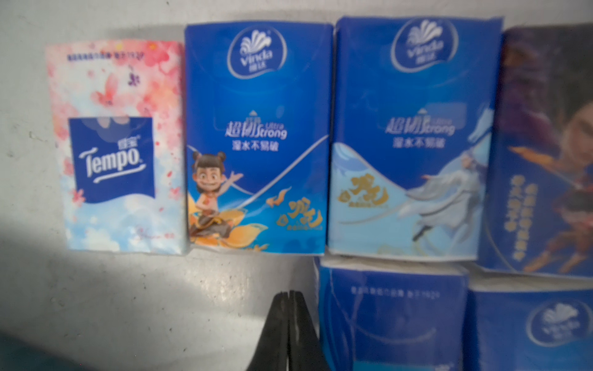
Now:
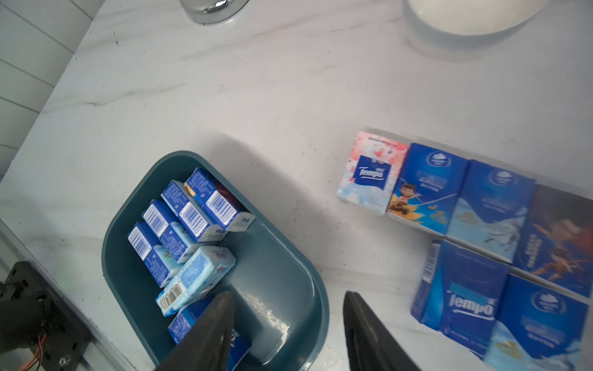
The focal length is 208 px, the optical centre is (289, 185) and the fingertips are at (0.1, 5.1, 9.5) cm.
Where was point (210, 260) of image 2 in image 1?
out of view
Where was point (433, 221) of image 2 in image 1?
[291, 231]
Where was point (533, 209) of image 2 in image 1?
[505, 107]
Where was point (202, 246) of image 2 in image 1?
out of view
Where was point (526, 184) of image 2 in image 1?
[483, 39]
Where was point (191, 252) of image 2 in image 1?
out of view
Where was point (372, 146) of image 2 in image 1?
[86, 81]
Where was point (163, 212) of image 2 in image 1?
out of view
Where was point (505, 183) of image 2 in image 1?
[431, 59]
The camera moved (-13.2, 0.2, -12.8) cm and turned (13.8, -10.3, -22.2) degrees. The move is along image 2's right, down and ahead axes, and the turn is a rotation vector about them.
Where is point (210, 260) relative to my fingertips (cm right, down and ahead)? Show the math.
Match in image 1: out of view, so can't triangulate
Estimated depth ≈ 21.5 cm
Right of the camera ≈ -8.2 cm
Down from the camera ≈ 7.2 cm
Offset = (right, down, depth) − fingertips = (-8.2, 7.2, 21.5) − (0.1, 5.1, 9.5) = (-8.3, 2.1, 12.0) cm
If I closed now, would that point be between the fingertips? no
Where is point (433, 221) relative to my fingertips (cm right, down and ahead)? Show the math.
Match in image 1: (291, 231)
Lens distortion: small
Corrected for the turn = (291, 231) rotated by (-13.8, 10.3, 22.2) degrees = (300, 292)
Shift in x = 300 − 433 = -133 px
Pixels from centre = 300 − 289 = 11 px
Depth = (focal length × move right − pixels from centre × move ahead) / shift = (208 × (-13.2) − 11 × (-12.8)) / (-133) = (-2745.6 − (-140.8)) / (-133) = -2604.8 / (-133) = 19.6 cm
Right of the camera ≈ 13.7 cm
Down from the camera ≈ 3.1 cm
Offset = (right, down, depth) − fingertips = (13.7, 3.1, 19.6) − (0.1, 5.1, 9.5) = (13.6, -2.0, 10.1) cm
If I closed now, would that point be between the fingertips? no
